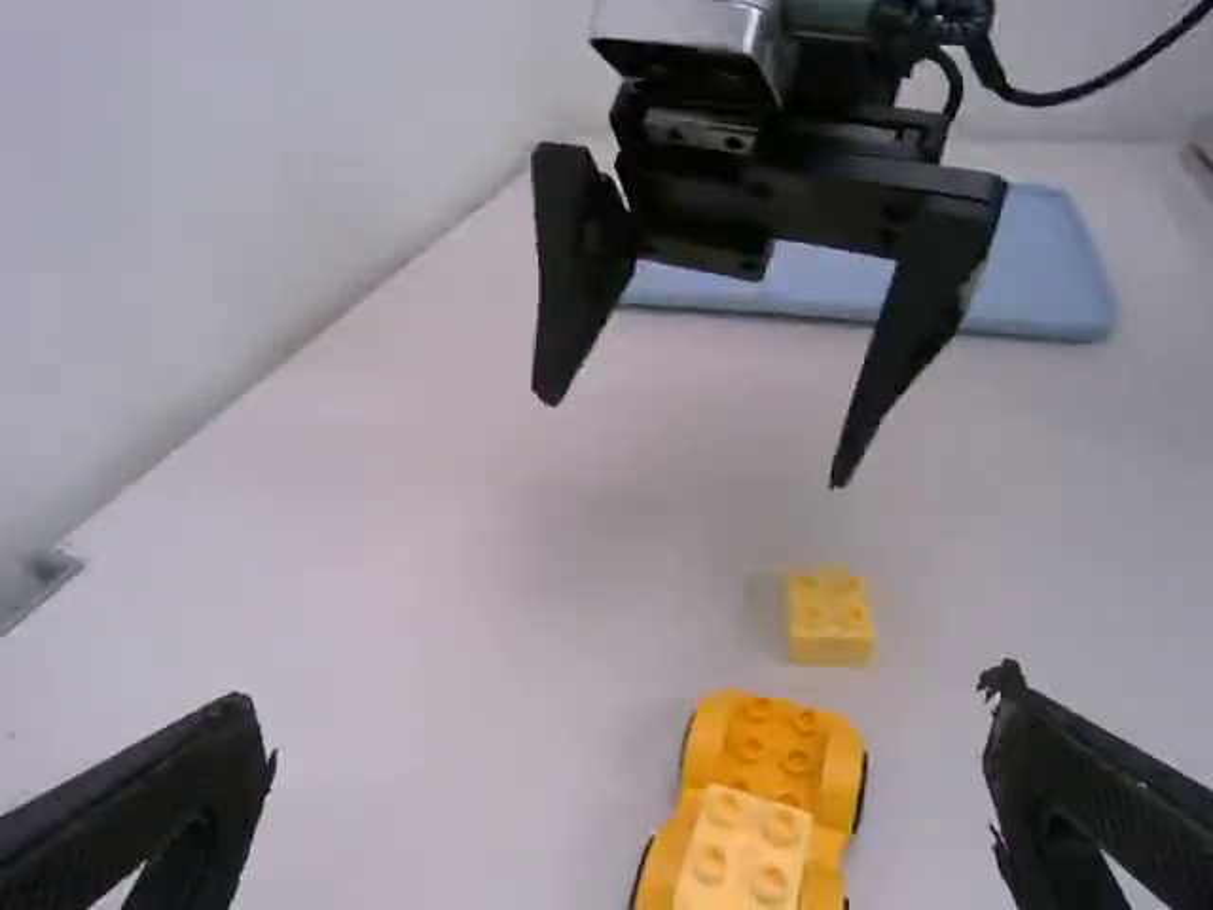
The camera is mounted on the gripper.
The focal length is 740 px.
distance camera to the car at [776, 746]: 25 cm.
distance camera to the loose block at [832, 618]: 29 cm.
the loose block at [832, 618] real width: 3 cm.
